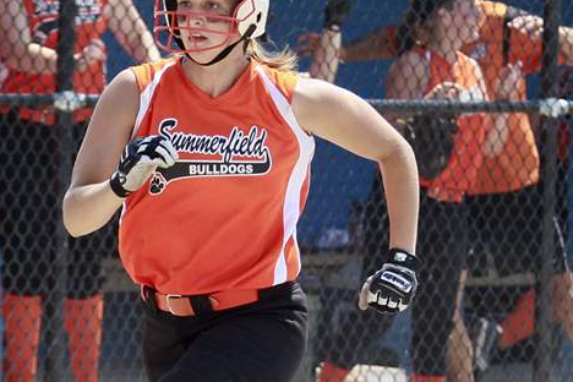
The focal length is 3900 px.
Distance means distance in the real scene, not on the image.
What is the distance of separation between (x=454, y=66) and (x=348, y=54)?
0.90m

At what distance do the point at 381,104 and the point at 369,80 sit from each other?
869cm

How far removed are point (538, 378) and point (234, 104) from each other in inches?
364

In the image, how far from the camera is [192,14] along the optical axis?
939 centimetres

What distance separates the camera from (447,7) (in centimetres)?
1856

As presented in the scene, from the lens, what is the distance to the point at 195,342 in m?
9.43

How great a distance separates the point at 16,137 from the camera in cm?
1783

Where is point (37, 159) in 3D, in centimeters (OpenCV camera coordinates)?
(-113, -14, 1774)

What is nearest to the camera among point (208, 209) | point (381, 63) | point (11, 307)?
point (208, 209)

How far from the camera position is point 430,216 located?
18605 mm

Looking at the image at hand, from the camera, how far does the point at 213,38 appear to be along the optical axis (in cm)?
940

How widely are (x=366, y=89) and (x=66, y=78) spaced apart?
28.8 feet

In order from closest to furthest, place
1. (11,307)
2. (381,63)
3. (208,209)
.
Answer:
1. (208,209)
2. (11,307)
3. (381,63)

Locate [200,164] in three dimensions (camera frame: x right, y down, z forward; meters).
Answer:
(-0.21, -0.06, 9.35)

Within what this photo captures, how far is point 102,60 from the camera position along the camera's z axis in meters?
17.9

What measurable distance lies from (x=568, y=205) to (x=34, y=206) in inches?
160

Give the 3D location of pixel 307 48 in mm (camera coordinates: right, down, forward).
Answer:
(101, -672, 18377)

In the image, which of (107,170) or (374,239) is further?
(374,239)

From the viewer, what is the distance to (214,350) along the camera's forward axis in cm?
925

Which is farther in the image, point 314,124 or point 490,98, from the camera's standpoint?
point 490,98

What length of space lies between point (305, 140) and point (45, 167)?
8.02 m

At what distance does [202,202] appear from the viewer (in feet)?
30.8

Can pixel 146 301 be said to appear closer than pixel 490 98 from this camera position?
Yes
